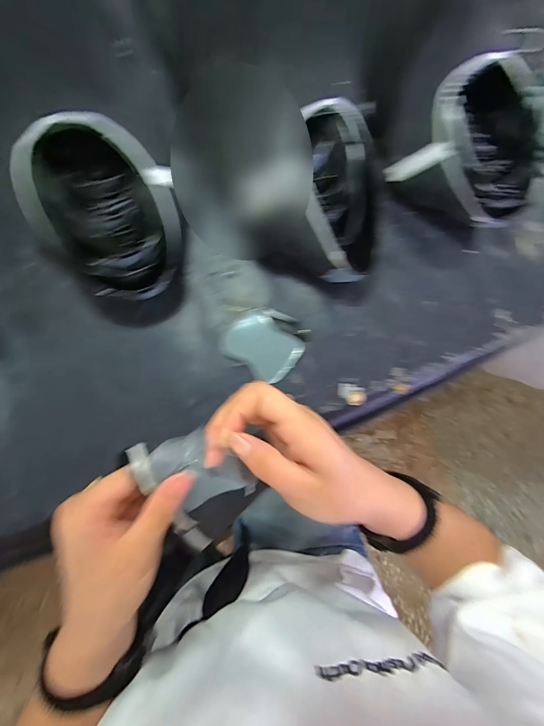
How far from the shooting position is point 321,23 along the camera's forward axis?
0.30 meters

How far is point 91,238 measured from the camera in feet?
0.98

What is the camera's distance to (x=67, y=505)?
18.5 centimetres

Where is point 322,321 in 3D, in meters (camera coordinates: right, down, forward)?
(0.059, -0.048, 0.357)

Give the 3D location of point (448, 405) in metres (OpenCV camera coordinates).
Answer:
(0.637, 0.153, 1.112)

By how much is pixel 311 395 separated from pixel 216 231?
0.22 m

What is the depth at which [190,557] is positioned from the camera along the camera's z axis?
45.6cm

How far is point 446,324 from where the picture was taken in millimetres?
373

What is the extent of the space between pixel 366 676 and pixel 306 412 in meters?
0.17

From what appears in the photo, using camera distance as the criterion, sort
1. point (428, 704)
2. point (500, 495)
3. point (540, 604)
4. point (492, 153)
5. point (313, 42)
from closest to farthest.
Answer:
point (428, 704) < point (540, 604) < point (313, 42) < point (492, 153) < point (500, 495)

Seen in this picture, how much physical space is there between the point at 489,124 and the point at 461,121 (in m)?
0.07

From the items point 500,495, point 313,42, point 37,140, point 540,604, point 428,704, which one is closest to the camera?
point 428,704

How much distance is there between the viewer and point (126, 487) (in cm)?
18.9

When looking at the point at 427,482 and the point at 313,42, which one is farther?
the point at 427,482

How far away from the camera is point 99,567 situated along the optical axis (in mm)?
176

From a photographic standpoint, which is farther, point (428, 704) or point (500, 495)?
point (500, 495)

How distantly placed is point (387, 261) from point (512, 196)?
15.0 cm

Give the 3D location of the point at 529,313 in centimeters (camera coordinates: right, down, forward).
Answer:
(31.8, -6.1, 38.1)

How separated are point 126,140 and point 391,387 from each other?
37.3 centimetres

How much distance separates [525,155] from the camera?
1.090ft

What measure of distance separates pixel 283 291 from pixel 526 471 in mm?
1195

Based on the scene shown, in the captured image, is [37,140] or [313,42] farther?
[313,42]

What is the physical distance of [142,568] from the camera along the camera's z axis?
185mm
